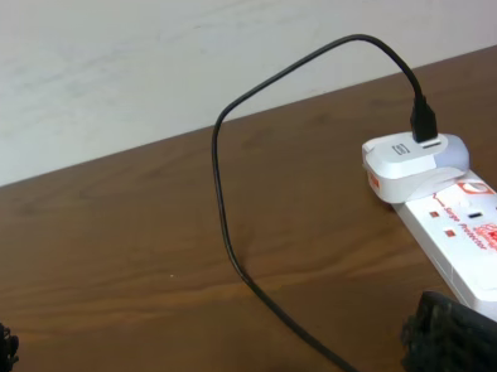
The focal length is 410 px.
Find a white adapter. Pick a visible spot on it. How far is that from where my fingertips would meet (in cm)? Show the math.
Where the fingertips would meet: at (195, 337), depth ≈ 9.5 cm
White adapter: at (411, 168), depth ≈ 30.1 cm
Ahead = object depth - fingertip depth = 30.1 - 9.5 = 20.6 cm
Right of the fingertips ≈ 15.9 cm
Down from the fingertips ≈ -4.8 cm
Straight-line distance = √(ahead² + right² + down²) = √(20.6² + 15.9² + (-4.8)²) = 26.5 cm
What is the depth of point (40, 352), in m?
0.338
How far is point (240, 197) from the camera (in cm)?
43.2
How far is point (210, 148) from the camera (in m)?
0.550
